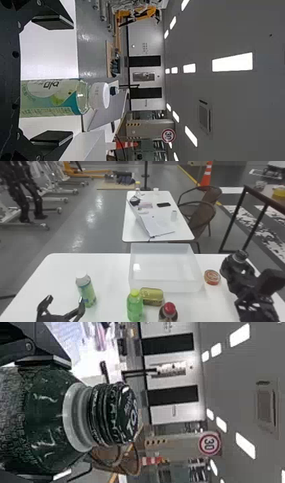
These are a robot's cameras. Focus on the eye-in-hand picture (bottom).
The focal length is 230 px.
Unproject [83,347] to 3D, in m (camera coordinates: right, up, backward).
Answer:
(-0.278, 0.264, -1.150)

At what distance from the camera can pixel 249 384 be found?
4.229 m

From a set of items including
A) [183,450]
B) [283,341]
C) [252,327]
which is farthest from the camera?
[183,450]

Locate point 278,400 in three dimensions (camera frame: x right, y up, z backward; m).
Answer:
(1.995, 0.026, -3.139)

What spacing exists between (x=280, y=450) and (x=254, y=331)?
206.8cm

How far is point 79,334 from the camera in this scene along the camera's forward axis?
111.6 centimetres

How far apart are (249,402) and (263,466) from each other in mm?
1263

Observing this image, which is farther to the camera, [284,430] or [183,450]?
[183,450]

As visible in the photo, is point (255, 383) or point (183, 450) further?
point (183, 450)

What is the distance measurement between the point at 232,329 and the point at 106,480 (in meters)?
4.140

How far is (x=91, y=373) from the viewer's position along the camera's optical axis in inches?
48.36

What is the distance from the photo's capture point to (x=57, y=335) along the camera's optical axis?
874 millimetres

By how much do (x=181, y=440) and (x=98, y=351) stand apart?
4913mm

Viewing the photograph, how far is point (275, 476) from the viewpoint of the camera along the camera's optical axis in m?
3.390

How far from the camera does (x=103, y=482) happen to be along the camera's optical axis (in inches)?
132.46

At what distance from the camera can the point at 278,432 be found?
3204 mm

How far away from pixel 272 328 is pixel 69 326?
319.7cm

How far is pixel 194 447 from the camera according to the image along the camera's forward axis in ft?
18.954

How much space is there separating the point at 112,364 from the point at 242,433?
13.670 feet

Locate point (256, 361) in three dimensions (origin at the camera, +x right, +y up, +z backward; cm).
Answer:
(200.6, 72.9, -384.5)

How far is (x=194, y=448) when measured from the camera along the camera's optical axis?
5.775m

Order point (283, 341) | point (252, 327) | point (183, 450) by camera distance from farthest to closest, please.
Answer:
point (183, 450)
point (252, 327)
point (283, 341)
